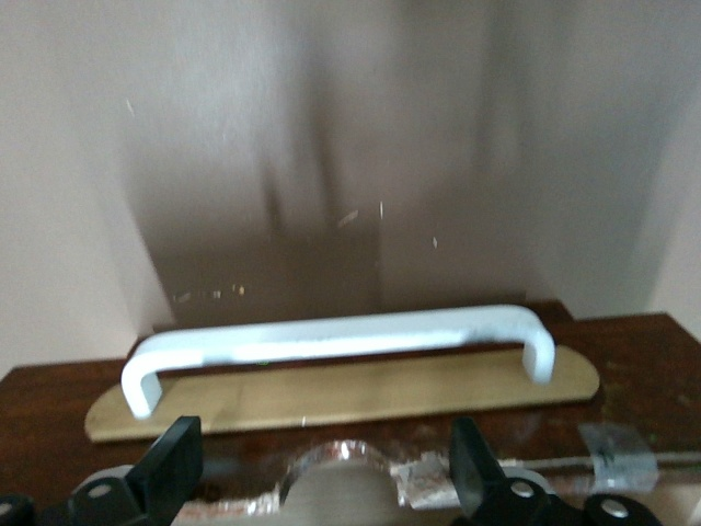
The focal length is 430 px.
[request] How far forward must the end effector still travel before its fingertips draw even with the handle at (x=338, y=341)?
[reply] About 1.2 inches.
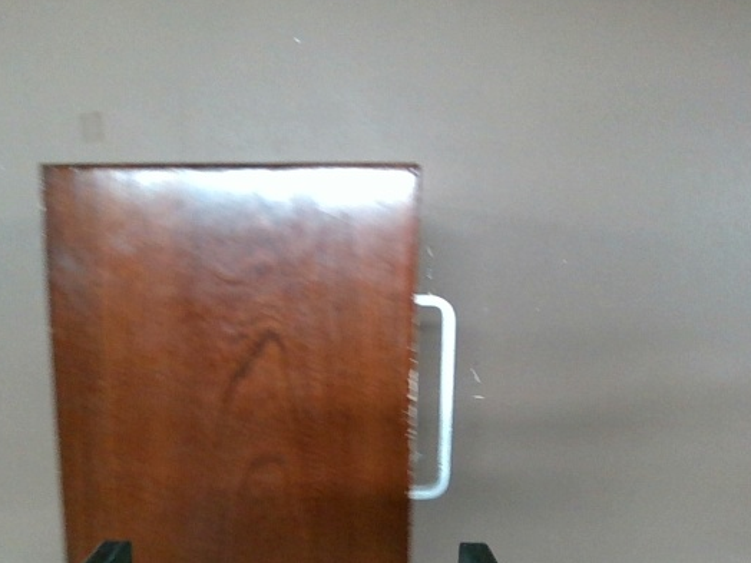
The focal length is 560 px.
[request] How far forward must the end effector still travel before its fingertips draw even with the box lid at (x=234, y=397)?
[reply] About 9.0 inches.
